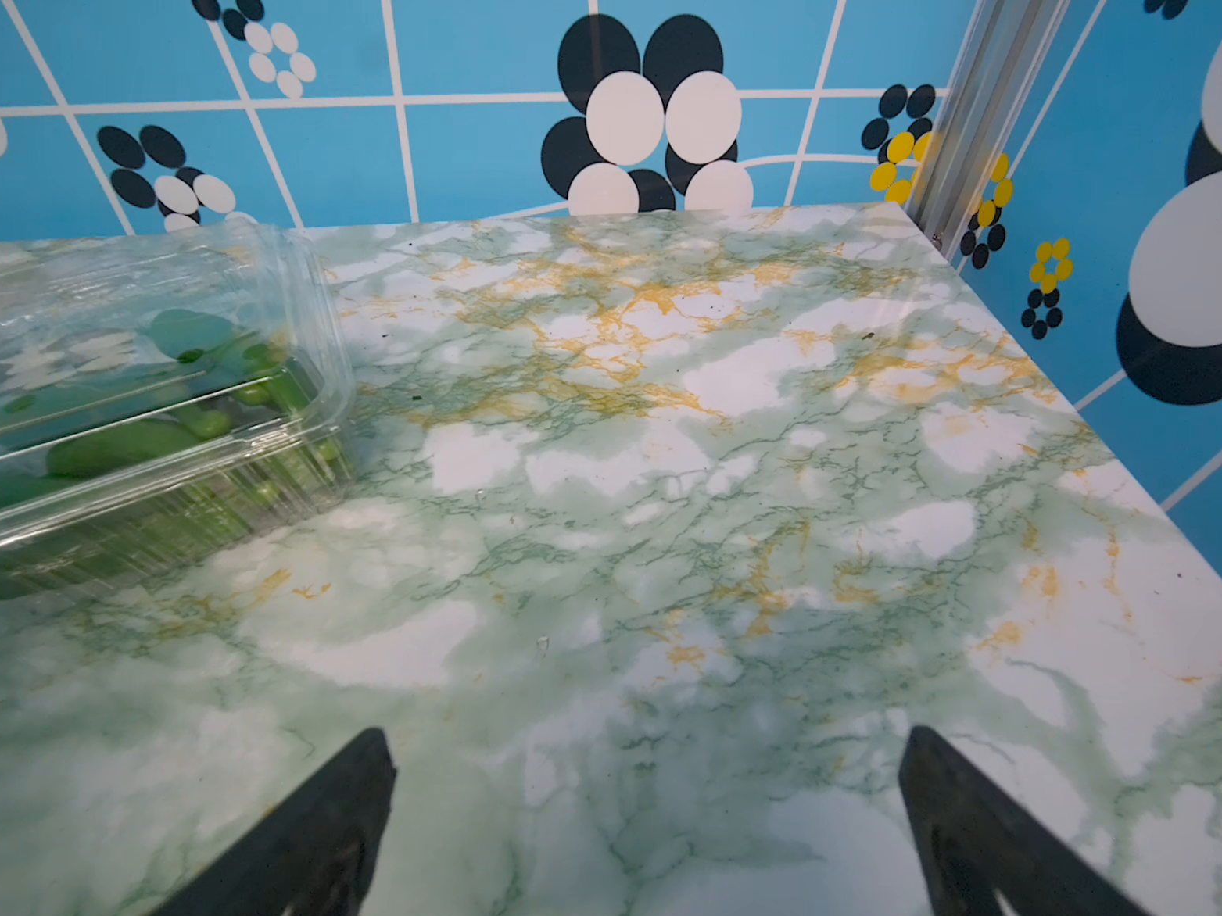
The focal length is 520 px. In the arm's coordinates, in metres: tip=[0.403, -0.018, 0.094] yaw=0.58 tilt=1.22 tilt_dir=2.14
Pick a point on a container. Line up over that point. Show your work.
Container: at (167, 395)
Spot straight below the gripper: (623, 843)
Gap right in the picture ≈ -0.175 m
Gap up in the picture ≈ 0.120 m
Picture right, in the arm's axes = (cos(yaw), sin(yaw)) = (cos(0.58), sin(0.58)) = (0.836, 0.548)
Picture up, in the arm's axes = (-sin(yaw), cos(yaw)) = (-0.548, 0.836)
Move = gap right × picture right + gap up × picture up = -0.175 × (0.836, 0.548) + 0.120 × (-0.548, 0.836) = (-0.212, 0.004) m
New position = tip + move = (0.403, -0.018) + (-0.212, 0.004) = (0.191, -0.014) m
Length of the move = √((-0.212)² + 0.004²) = 0.212 m
Lined up before moving (within 0.02 m)? 0.212 ≥ 0.02, so no
